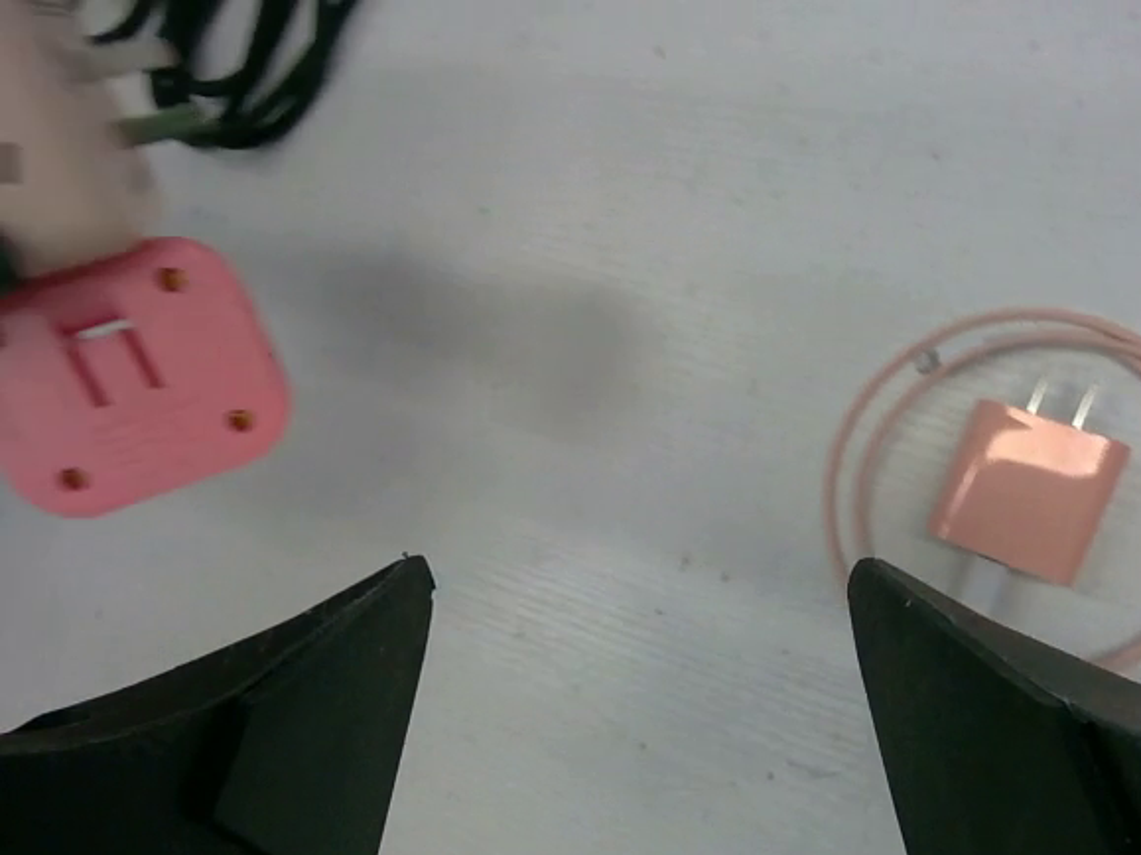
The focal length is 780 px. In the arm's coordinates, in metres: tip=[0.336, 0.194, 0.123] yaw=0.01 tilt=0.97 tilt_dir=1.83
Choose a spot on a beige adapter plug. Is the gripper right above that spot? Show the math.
Beige adapter plug: at (75, 186)
Going straight down, the gripper lands at: (764, 553)
Gap right in the picture ≈ -0.116 m
Gap up in the picture ≈ 0.082 m
Picture right, in the arm's axes = (cos(yaw), sin(yaw)) = (cos(0.01), sin(0.01)) = (1.000, 0.010)
Picture up, in the arm's axes = (-sin(yaw), cos(yaw)) = (-0.010, 1.000)
Move = gap right × picture right + gap up × picture up = -0.116 × (1.000, 0.010) + 0.082 × (-0.010, 1.000) = (-0.117, 0.081) m
Goal = tip + move = (0.336, 0.194) + (-0.117, 0.081) = (0.219, 0.275) m
Distance to move = √((-0.117)² + 0.081²) = 0.142 m
Lined up (within 0.02 m)? 0.142 ≥ 0.02, so no
